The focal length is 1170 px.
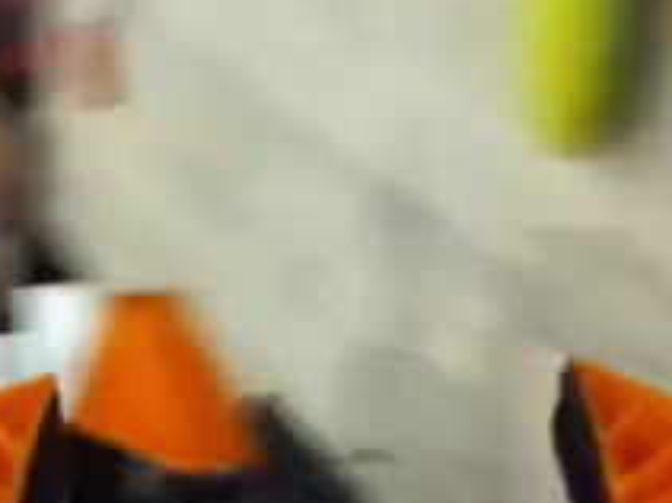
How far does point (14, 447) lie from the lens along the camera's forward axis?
6.99 inches

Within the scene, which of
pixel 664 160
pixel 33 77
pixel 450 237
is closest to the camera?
pixel 664 160

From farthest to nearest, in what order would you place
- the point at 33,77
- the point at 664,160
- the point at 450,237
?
the point at 33,77 → the point at 450,237 → the point at 664,160

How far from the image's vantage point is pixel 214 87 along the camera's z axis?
0.655 meters

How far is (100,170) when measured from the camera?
0.841m

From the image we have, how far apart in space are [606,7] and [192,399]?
173 mm

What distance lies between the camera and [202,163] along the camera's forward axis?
675 mm

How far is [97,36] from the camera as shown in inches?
32.48

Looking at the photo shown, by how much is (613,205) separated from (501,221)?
2.31 inches

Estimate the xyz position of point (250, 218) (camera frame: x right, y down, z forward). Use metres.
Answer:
(-0.046, -0.017, 0.624)

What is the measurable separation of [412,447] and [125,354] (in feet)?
0.751

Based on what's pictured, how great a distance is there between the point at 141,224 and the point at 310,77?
0.254m

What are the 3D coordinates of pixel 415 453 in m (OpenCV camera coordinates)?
(0.034, 0.087, 0.497)

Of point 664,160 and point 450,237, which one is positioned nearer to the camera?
point 664,160

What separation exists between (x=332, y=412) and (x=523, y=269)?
0.547ft

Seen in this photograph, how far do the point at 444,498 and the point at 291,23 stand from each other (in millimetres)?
241

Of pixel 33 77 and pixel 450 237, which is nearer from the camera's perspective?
pixel 450 237

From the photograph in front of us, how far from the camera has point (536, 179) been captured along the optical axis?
1.373 feet

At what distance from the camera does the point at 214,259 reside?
0.671 metres

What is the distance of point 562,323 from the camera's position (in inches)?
16.16

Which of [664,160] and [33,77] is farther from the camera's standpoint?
[33,77]

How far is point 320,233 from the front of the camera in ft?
1.828

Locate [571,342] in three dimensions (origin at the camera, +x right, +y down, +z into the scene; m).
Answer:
(0.081, 0.032, 0.406)
